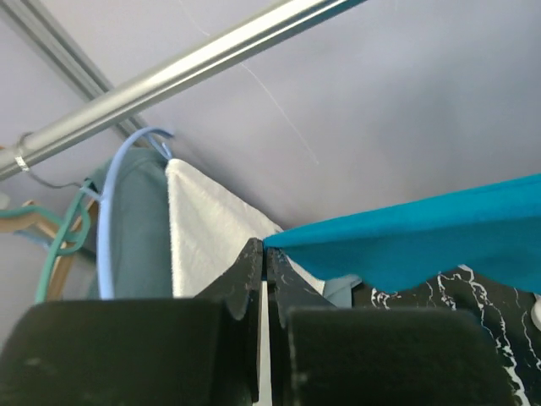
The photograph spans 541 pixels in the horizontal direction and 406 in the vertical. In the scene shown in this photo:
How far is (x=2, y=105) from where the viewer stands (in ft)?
1.098

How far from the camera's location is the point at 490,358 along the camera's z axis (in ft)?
0.101

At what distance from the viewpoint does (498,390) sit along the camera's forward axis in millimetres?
29

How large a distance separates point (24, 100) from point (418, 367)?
0.453 m

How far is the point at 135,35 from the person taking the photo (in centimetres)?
38.3

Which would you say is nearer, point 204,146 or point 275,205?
point 204,146

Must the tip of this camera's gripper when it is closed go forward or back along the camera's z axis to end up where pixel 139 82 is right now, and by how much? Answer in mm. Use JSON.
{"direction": "forward", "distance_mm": 49}

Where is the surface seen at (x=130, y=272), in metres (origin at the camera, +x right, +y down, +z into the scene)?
(-0.149, 0.070, 0.345)

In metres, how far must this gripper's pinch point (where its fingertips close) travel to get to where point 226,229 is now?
0.365

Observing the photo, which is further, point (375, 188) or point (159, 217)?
point (375, 188)

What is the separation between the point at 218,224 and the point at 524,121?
45.2 cm

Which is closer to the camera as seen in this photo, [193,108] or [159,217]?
[159,217]

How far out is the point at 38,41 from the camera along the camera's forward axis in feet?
1.210

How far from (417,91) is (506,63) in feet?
0.326

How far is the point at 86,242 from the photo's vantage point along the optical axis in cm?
33.0

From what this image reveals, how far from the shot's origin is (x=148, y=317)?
34 millimetres

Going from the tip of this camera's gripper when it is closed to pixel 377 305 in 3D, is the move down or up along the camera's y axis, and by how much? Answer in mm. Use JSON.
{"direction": "down", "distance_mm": 161}

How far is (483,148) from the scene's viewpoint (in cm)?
49.0

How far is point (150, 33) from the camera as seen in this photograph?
38.2 centimetres

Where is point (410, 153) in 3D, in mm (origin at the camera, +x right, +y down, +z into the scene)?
(214, -81, 507)

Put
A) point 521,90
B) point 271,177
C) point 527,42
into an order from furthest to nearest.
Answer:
1. point 271,177
2. point 521,90
3. point 527,42

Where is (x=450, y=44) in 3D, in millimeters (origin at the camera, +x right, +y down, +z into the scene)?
(202, -183, 369)

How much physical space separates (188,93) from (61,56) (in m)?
0.151

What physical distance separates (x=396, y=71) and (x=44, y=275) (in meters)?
0.429

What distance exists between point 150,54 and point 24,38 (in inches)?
5.25

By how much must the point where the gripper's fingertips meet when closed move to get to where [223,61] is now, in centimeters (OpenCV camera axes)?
(-2.6, -10.2, 3.8)

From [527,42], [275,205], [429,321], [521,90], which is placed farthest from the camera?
[275,205]
